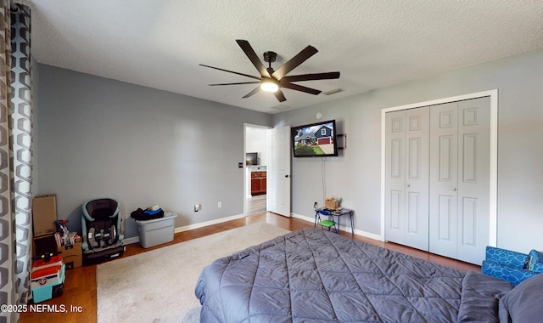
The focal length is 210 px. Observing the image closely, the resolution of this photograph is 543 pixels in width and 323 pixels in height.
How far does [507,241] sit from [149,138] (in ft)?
16.8

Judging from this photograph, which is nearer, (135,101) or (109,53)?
(109,53)

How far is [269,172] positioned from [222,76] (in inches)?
115

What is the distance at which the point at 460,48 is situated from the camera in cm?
232

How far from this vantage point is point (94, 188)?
3096 mm

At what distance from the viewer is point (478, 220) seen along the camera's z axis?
269 cm

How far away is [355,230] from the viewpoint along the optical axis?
12.8 feet

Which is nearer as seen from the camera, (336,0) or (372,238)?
(336,0)

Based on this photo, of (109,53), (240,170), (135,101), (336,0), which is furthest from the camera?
(240,170)

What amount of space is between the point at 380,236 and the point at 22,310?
4.32 m

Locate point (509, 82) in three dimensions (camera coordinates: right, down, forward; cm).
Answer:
(277, -92, 248)

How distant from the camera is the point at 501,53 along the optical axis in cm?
240

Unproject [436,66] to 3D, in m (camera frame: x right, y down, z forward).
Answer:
(2.13, -1.22, 2.74)

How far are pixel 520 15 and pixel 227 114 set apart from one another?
4.15 m

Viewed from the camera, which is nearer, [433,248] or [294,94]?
[433,248]

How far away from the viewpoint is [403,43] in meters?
2.22

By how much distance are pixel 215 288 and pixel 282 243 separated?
2.52 feet

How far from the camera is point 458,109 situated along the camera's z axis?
283 centimetres

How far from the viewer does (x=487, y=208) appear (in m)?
2.63

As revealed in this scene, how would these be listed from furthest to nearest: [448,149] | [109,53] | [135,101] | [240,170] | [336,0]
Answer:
1. [240,170]
2. [135,101]
3. [448,149]
4. [109,53]
5. [336,0]

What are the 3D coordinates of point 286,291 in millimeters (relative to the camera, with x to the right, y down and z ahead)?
(89, 779, 1272)

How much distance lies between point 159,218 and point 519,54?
5.13m

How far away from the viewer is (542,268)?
166 cm
